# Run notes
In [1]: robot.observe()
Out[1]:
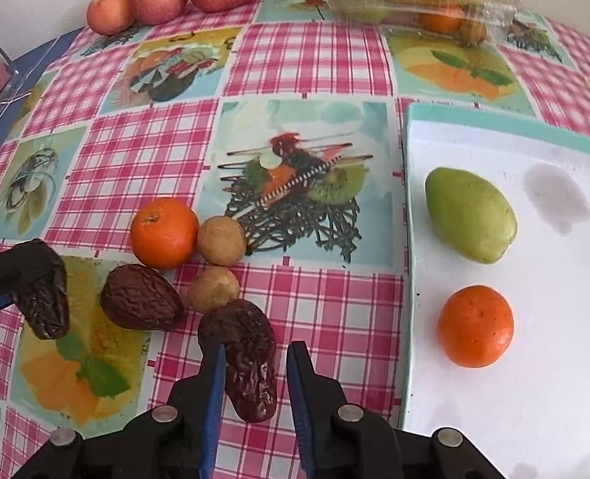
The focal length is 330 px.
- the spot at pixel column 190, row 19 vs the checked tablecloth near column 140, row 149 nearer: checked tablecloth near column 140, row 149
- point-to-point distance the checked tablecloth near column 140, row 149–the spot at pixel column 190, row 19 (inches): 8.0
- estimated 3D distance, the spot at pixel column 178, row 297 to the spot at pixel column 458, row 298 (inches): 5.2
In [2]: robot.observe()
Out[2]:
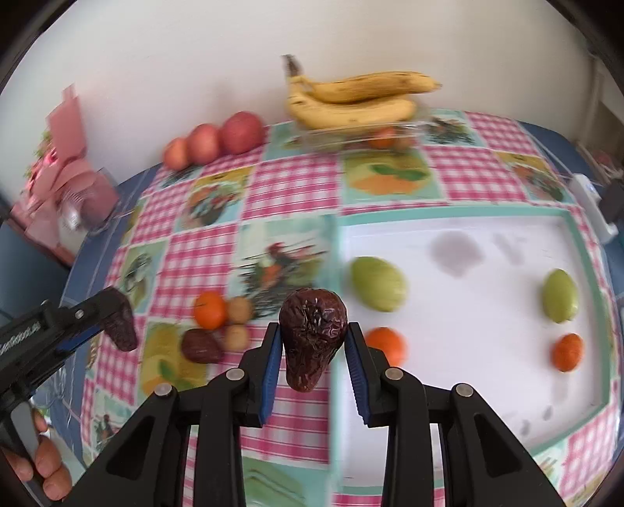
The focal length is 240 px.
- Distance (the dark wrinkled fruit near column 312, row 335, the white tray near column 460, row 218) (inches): 7.5
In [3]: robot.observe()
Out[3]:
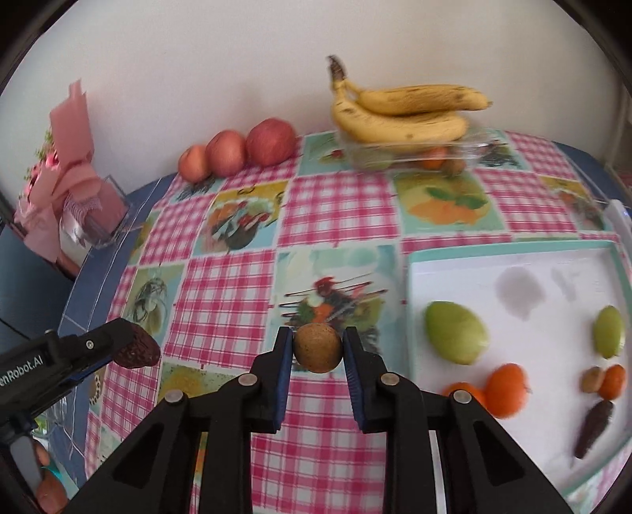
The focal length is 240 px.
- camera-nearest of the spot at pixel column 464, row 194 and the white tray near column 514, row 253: white tray near column 514, row 253
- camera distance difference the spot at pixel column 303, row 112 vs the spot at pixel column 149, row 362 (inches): 8.5
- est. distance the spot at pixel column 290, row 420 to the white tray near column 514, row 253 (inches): 9.2
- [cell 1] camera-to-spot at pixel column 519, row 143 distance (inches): 6.8
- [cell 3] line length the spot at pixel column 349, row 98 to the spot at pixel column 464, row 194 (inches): 6.7
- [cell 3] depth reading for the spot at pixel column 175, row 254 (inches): 11.3
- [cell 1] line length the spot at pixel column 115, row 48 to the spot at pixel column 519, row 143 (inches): 15.4
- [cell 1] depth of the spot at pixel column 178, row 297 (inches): 6.2
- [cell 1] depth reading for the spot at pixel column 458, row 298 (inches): 5.0
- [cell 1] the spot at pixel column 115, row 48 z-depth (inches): 11.5
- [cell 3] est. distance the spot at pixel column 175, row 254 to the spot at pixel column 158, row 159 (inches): 12.3
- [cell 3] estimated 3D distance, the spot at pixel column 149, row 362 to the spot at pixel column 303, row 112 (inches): 15.7
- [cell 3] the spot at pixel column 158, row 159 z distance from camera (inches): 16.6
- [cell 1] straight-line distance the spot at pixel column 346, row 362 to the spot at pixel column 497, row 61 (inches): 10.8
